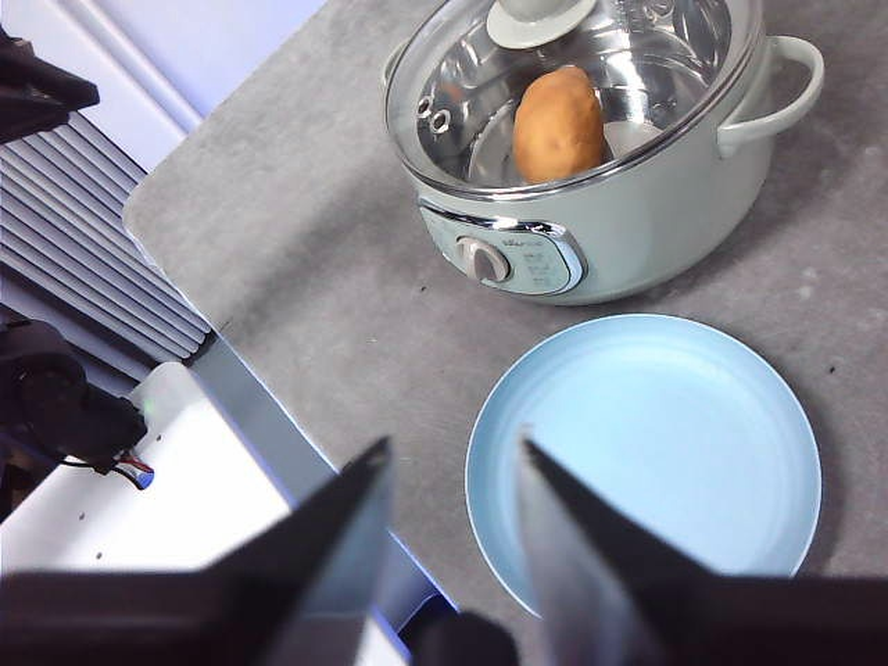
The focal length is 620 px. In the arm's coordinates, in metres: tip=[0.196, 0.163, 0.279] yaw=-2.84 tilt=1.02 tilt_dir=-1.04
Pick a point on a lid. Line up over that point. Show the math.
Lid: at (533, 25)
Going straight down, the gripper lands at: (617, 649)
Error right in the image: about 0.016 m (measured in the arm's xy plane; from this camera angle, the point appears left of the landing spot)
Error up in the image: about 0.309 m
Image right, in the arm's axes = (cos(yaw), sin(yaw)) = (cos(-2.84), sin(-2.84)) = (-0.955, -0.297)
Image up, in the arm's axes = (-sin(yaw), cos(yaw)) = (0.297, -0.955)
Move = error right * image right + error up * image up = 0.016 * (-0.955, -0.297) + 0.309 * (0.297, -0.955) = (0.076, -0.300) m
Goal = tip + move = (0.196, 0.163) + (0.076, -0.300) = (0.272, -0.137) m
Length of the move = sqrt(0.076^2 + (-0.300)^2) = 0.309 m
Lined up to begin with (within 0.02 m)? 0.309 >= 0.02, so no
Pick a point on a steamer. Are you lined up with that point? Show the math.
Steamer: at (611, 207)
Going straight down, the gripper lands at: (617, 649)
Error right in the image: about 0.041 m
Error up in the image: about 0.205 m
Image right, in the arm's axes = (cos(yaw), sin(yaw)) = (cos(-2.84), sin(-2.84)) = (-0.955, -0.297)
Image up, in the arm's axes = (-sin(yaw), cos(yaw)) = (0.297, -0.955)
Move = error right * image right + error up * image up = 0.041 * (-0.955, -0.297) + 0.205 * (0.297, -0.955) = (0.022, -0.208) m
Goal = tip + move = (0.196, 0.163) + (0.022, -0.208) = (0.218, -0.045) m
Length of the move = sqrt(0.022^2 + (-0.208)^2) = 0.209 m
Lined up (within 0.02 m)? 0.209 >= 0.02, so no
